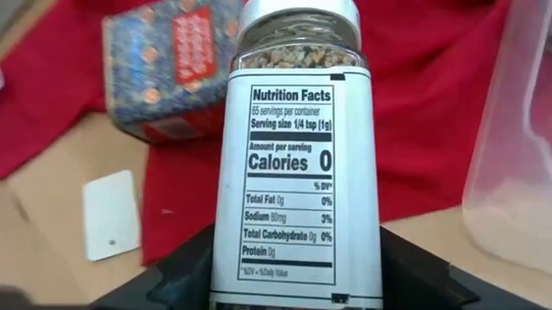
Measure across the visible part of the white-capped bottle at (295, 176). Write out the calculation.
Physical size ≈ 4.2 cm
Opposite edges: (219, 176), (375, 176)
Apparent size = 375 − 219 = 156 px
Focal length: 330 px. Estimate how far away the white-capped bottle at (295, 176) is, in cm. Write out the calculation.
Depth = focal length × physical size / apparent size = 330 × 4.2 / 156 = 8.9 cm
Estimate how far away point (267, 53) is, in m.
0.099
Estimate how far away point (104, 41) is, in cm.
17.0
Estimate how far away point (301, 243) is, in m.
0.081
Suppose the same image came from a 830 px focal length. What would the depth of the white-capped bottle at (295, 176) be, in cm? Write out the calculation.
Depth = focal length × physical size / apparent size = 830 × 4.2 / 156 = 22.3 cm
